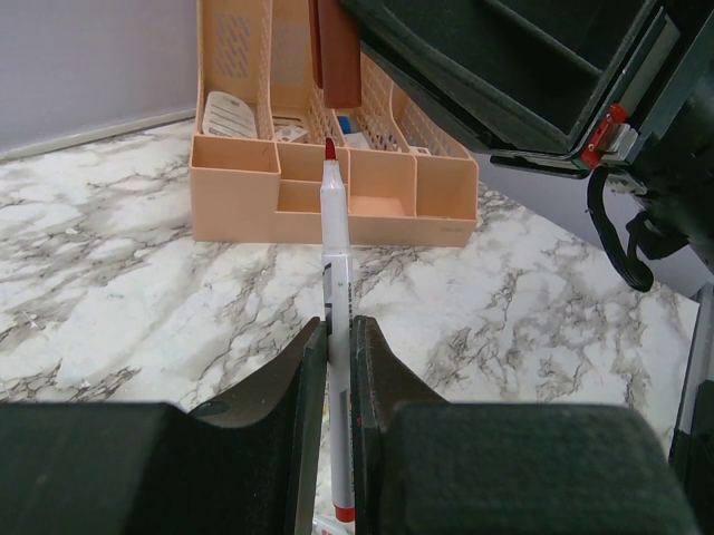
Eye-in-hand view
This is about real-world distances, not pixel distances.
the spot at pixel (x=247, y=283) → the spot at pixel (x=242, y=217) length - 7 cm.
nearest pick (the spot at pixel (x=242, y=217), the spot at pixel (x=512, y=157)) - The spot at pixel (x=512, y=157).
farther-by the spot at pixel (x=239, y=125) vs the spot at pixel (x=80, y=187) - 13 cm.
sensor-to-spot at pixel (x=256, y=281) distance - 43 cm.
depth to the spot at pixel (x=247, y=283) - 43 cm.
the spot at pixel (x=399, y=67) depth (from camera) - 13 cm.
